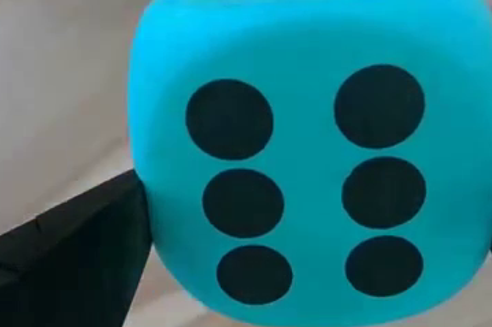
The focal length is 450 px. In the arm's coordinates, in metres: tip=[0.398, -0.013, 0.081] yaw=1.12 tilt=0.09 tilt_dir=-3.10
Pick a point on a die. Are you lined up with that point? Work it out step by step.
Die: pixel (320, 80)
Spot straight below the gripper: (320, 179)
Gap right in the picture ≈ -0.001 m
Gap up in the picture ≈ 0.030 m
Picture right, in the arm's axes = (cos(yaw), sin(yaw)) = (cos(1.12), sin(1.12)) = (0.436, 0.900)
Picture up, in the arm's axes = (-sin(yaw), cos(yaw)) = (-0.900, 0.436)
Move = gap right × picture right + gap up × picture up = -0.001 × (0.436, 0.900) + 0.030 × (-0.900, 0.436) = (-0.027, 0.012) m
Goal = tip + move = (0.398, -0.013) + (-0.027, 0.012) = (0.371, -0.001) m
Length of the move = √((-0.027)² + 0.012²) = 0.030 m
Lined up (within 0.02 m)? 0.030 ≥ 0.02, so no
